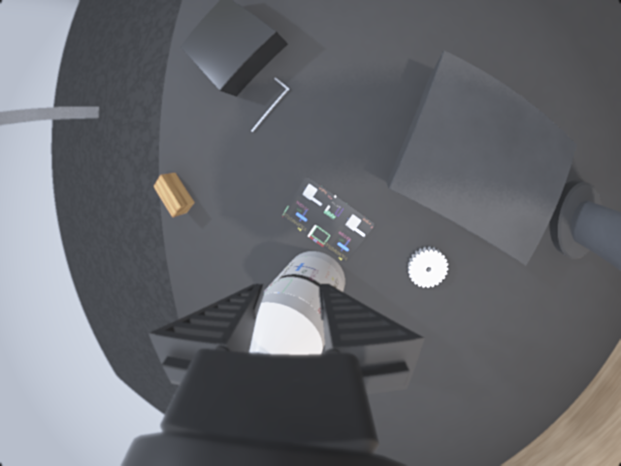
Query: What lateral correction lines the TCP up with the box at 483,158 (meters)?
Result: 0.135m right
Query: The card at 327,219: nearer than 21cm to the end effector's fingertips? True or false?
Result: True
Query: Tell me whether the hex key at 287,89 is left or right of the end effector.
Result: Left
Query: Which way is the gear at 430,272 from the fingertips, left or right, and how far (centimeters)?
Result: 13.5cm right
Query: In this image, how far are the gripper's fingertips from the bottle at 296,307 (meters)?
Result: 0.033m
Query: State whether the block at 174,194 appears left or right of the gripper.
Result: Left
